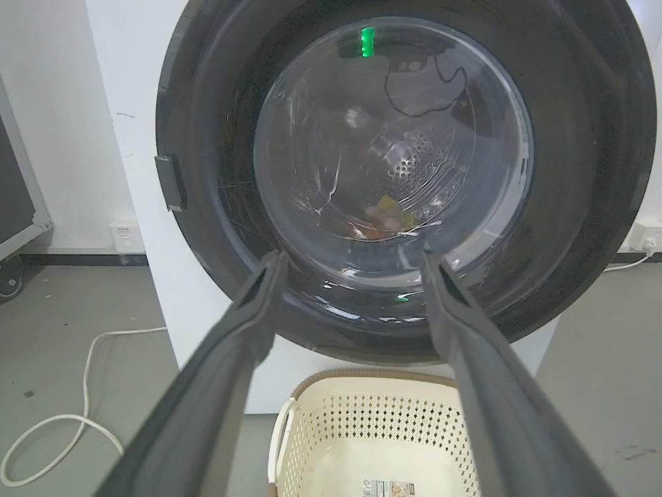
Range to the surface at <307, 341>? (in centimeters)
Approx. 46.0 centimeters

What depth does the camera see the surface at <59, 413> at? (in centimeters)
Approx. 67.0 centimeters

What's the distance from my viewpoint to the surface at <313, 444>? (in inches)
Approx. 22.4 inches

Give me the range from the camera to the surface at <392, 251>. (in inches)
Approx. 18.8 inches

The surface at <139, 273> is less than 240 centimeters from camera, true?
Yes

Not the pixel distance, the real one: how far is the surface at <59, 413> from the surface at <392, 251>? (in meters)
Approx. 0.713 meters

